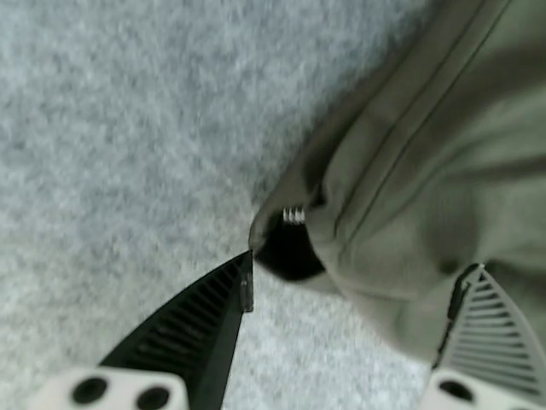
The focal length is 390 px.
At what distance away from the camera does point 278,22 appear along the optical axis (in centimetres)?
14.0

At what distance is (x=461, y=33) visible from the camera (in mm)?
135

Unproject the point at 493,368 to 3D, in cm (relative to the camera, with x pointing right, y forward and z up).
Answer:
(4.6, 7.9, -3.4)

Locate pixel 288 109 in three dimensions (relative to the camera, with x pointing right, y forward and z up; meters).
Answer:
(0.009, 0.149, 0.035)

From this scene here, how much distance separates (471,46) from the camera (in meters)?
0.135

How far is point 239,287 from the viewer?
0.379 ft

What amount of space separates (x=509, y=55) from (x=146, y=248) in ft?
0.502

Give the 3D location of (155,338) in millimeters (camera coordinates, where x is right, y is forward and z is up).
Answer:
(-25, 89, -31)

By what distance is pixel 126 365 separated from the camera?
0.081m

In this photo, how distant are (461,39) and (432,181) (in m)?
0.050

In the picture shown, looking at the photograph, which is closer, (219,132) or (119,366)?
(119,366)

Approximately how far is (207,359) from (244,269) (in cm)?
3.8

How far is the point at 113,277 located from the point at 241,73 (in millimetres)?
97

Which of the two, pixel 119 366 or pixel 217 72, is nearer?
pixel 119 366

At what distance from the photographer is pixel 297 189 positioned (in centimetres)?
14.4

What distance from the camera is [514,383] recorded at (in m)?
0.075

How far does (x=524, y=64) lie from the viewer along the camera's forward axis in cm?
13.5

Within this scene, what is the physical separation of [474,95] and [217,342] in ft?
0.392

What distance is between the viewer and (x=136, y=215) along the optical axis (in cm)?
15.5

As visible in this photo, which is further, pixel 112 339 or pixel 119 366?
pixel 112 339

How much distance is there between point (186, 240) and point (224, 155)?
3.9cm
